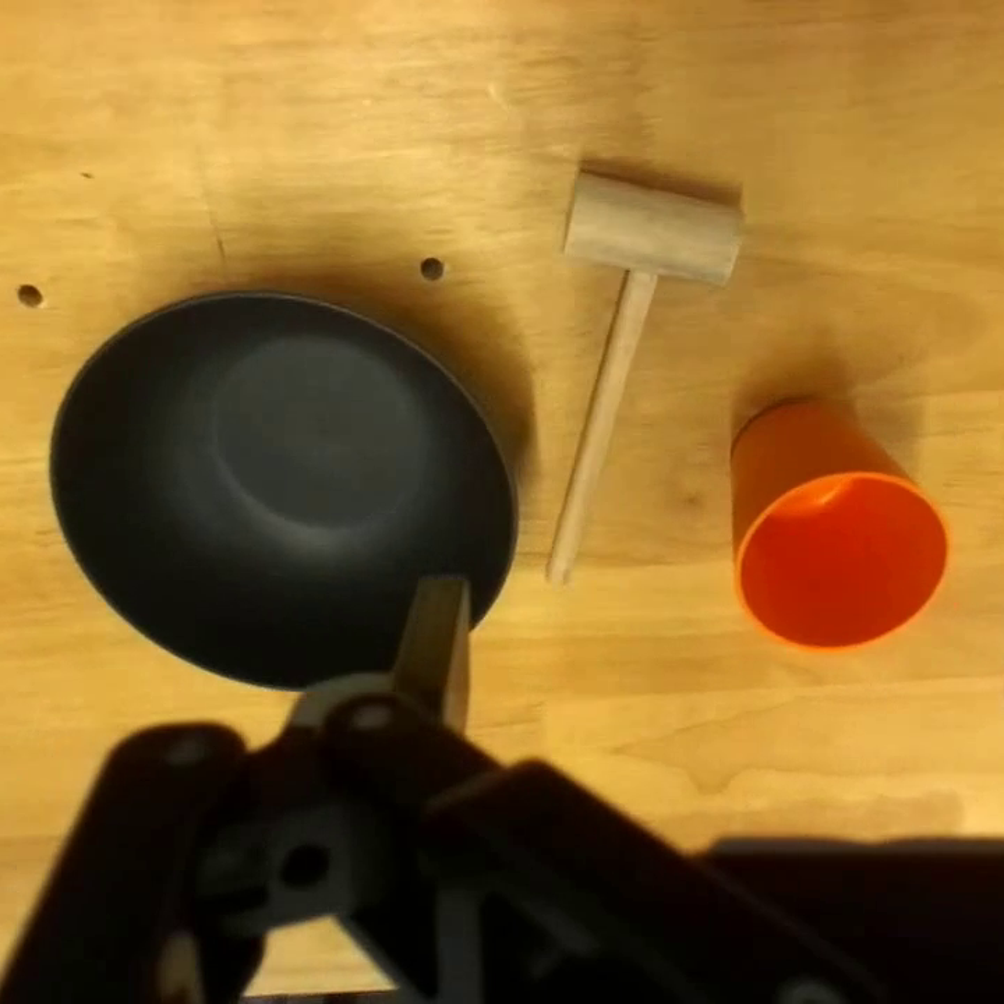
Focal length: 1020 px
Input: Estimate the distance from the camera to the small wooden mallet.
Output: 37.4 centimeters
Input: I need the width of the cup.
Output: 10.1 centimeters
Input: What is the depth value of the bowl?
Output: 44.0 centimeters
